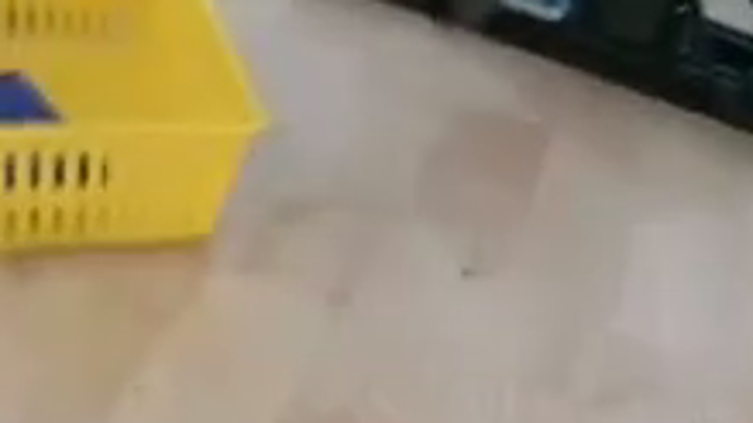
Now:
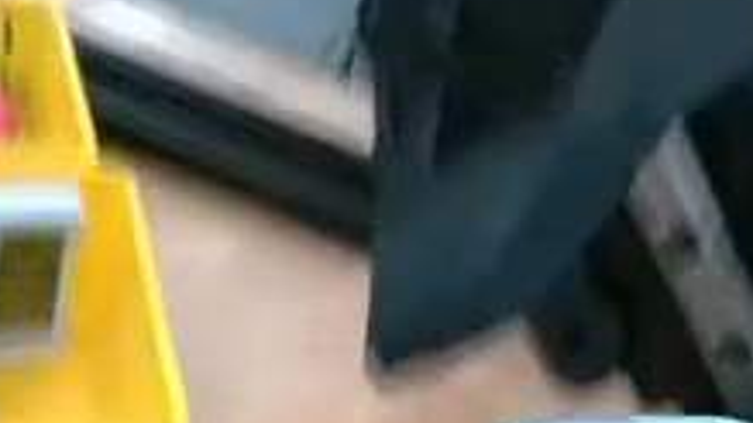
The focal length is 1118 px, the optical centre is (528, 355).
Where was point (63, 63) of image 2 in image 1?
out of view
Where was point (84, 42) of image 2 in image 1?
out of view
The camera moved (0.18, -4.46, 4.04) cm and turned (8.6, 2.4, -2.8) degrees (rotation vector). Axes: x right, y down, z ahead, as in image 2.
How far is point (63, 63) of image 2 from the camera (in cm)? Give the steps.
Same point in image 1: out of view, so can't triangulate
Estimated depth ≈ 47.0 cm
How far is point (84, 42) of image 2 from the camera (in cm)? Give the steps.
Same point in image 1: out of view, so can't triangulate
Estimated depth ≈ 58.0 cm
